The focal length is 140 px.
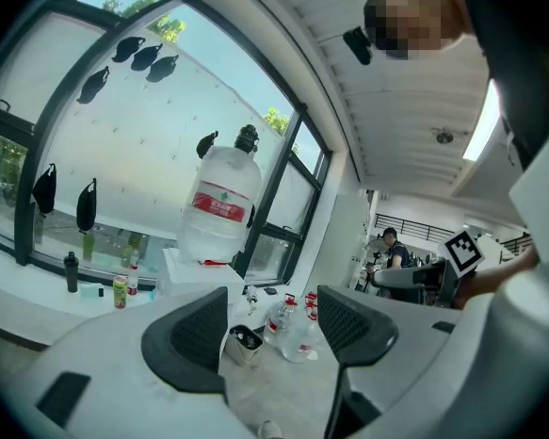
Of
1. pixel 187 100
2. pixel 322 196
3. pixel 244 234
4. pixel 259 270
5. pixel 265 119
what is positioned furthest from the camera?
pixel 322 196

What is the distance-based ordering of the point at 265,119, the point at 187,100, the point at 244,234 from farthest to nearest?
the point at 265,119 > the point at 187,100 > the point at 244,234

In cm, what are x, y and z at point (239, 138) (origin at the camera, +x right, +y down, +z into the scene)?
(-14.9, -35.2, 55.4)

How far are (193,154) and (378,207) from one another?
29.620 ft

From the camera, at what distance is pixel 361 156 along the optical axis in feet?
7.415

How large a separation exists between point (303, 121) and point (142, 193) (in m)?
1.827

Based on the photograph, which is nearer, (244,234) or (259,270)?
(244,234)

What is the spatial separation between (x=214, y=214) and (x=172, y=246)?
2.279ft

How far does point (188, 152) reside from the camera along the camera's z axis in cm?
81.4

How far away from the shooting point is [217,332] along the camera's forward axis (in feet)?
0.241

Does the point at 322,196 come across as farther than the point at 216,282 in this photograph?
Yes

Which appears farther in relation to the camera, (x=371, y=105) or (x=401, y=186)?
(x=401, y=186)

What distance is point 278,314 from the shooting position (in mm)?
1182

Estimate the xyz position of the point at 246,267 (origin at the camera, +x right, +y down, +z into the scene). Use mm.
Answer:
(-265, 449, 1284)

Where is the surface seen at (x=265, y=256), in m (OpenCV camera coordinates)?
(-0.110, 0.440, 1.640)

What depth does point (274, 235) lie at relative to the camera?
5.076 ft

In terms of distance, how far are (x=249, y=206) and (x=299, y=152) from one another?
1422 millimetres

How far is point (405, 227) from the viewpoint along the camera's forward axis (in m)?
6.040

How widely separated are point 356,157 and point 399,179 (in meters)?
1.149

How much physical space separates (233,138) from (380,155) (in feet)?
8.070

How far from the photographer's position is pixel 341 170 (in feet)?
6.369

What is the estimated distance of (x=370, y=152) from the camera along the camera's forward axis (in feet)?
6.846

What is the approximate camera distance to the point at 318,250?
181.9 cm
